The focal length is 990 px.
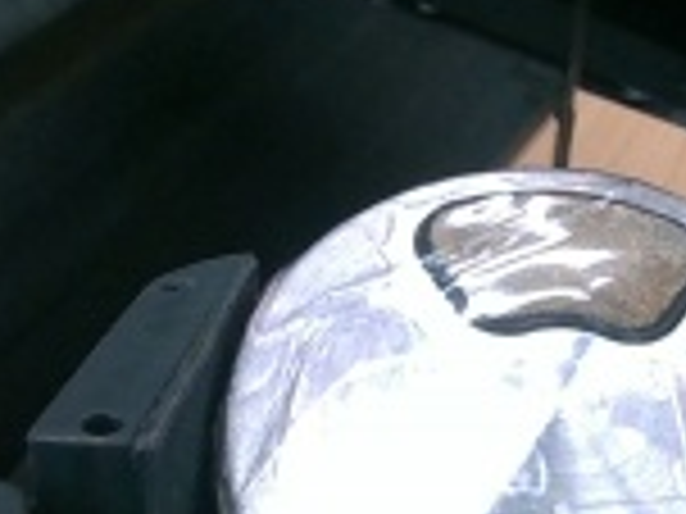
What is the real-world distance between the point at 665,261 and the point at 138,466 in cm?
4.8

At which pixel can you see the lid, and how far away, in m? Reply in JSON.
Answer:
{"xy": [556, 493], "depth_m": 0.070}

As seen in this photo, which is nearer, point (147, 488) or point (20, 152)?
point (147, 488)

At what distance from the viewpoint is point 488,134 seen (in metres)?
0.48

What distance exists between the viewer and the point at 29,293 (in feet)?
1.38

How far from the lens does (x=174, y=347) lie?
0.276ft

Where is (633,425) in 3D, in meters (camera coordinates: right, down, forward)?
(0.022, 0.013, 0.074)

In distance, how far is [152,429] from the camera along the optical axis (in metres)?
0.07

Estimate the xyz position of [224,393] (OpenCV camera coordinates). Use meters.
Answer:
(-0.010, 0.011, 0.083)

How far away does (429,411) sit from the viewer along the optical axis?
0.08 meters

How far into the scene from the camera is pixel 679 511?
6.9 cm

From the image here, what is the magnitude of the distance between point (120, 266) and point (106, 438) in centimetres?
36.8

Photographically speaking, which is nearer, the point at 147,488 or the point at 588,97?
the point at 147,488

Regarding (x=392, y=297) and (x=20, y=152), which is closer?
(x=392, y=297)

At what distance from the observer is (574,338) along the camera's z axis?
80 millimetres

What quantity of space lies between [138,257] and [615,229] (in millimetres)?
360

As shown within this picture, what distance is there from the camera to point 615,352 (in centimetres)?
7.9
